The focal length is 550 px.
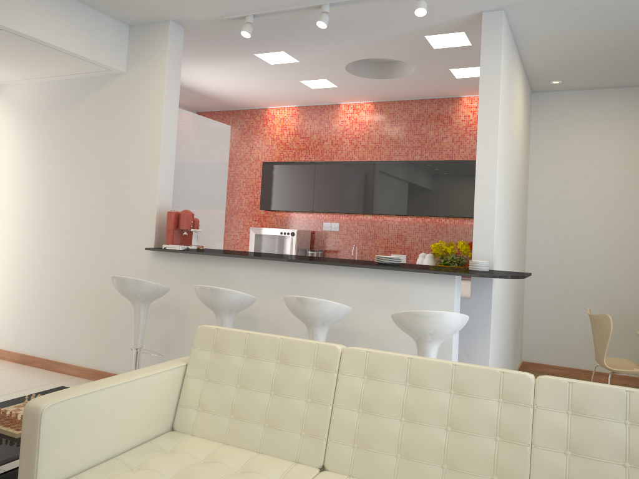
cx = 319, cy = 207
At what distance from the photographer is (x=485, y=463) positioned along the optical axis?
2022 millimetres

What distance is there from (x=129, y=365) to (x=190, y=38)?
119 inches

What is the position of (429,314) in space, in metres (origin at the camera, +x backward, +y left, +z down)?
(-3.08, -0.61, 0.60)

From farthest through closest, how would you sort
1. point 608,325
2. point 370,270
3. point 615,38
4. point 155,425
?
point 615,38 > point 608,325 > point 370,270 > point 155,425

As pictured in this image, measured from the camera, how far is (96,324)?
4933mm

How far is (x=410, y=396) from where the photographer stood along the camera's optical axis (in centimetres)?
221

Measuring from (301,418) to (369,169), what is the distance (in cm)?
476

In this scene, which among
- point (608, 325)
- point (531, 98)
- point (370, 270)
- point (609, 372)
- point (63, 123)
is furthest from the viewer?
point (531, 98)

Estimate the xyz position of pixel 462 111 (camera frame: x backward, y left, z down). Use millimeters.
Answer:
(-6762, -1753, -1163)

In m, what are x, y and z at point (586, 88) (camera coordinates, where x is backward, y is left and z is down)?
(-6.19, -2.99, -1.32)

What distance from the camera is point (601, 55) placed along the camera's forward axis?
510cm

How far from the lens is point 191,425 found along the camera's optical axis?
256 centimetres

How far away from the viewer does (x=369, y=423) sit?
2.24 meters

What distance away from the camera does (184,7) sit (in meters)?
4.51

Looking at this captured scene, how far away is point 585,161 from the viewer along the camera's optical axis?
6.14 metres

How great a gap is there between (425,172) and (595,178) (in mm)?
1841

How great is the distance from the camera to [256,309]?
4.23m

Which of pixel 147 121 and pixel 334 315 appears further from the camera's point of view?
pixel 147 121

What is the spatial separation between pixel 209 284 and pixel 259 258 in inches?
23.2

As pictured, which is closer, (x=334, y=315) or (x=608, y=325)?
(x=334, y=315)

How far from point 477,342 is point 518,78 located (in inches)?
101

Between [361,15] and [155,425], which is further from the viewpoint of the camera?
[361,15]

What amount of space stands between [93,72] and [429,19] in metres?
3.02
